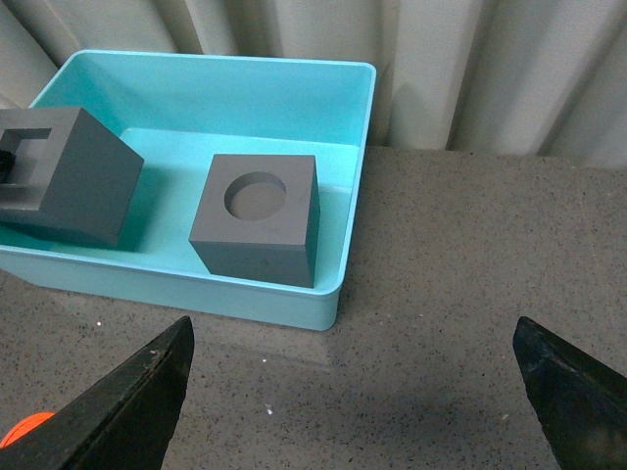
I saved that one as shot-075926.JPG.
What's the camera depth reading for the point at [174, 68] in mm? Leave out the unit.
399
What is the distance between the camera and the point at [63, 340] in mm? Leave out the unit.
344
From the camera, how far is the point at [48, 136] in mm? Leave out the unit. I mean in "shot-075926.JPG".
321
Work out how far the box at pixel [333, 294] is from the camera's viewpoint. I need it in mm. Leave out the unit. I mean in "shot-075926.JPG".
247
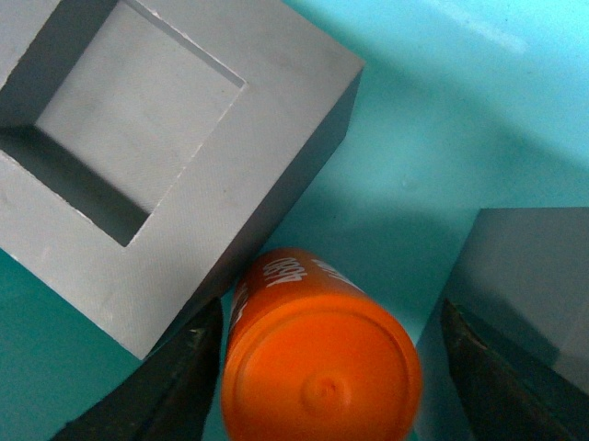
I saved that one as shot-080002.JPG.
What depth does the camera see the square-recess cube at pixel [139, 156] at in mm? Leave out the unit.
99
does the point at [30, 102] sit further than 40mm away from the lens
Yes
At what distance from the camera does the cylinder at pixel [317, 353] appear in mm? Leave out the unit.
72
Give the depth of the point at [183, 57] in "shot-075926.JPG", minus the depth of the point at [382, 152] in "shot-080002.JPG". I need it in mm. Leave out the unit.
233
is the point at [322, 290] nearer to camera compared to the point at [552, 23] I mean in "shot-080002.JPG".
Yes
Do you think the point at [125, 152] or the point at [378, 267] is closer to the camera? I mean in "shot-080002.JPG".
point at [125, 152]
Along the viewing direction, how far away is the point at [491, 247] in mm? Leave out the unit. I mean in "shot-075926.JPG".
363
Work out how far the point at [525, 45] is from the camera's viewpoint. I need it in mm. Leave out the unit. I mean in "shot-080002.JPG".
149
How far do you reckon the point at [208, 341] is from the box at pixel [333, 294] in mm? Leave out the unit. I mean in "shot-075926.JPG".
145
